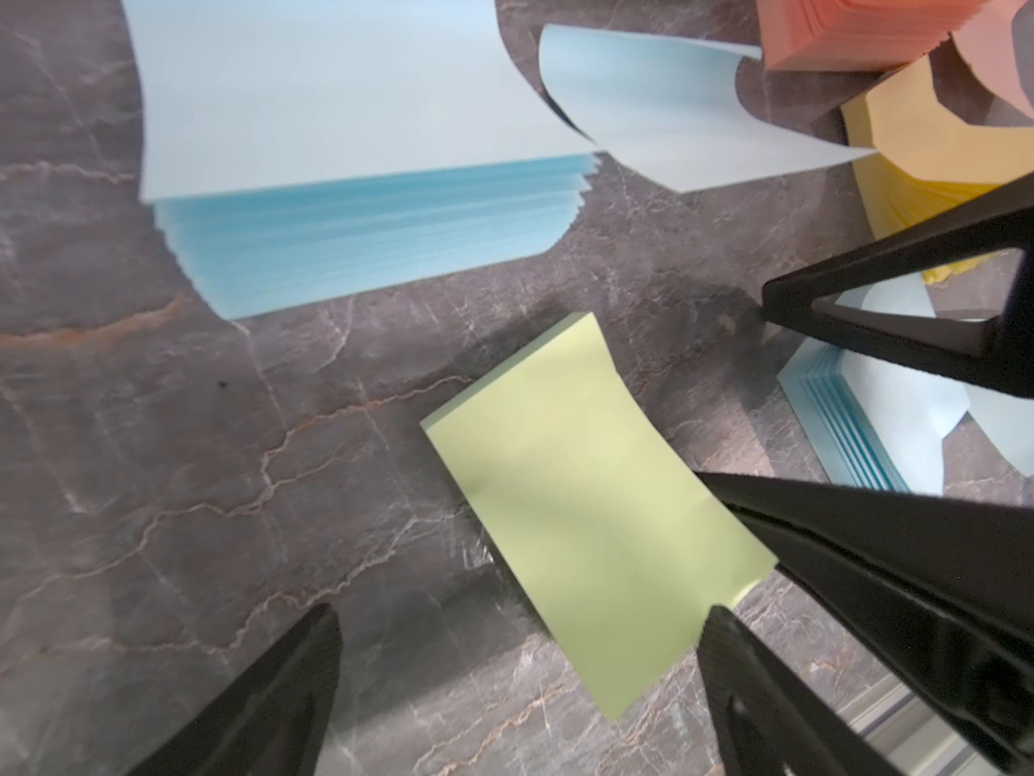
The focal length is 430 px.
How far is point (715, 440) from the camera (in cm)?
14.8
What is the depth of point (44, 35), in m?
0.081
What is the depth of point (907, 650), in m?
0.093
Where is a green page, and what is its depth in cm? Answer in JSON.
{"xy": [622, 545], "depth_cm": 10.3}
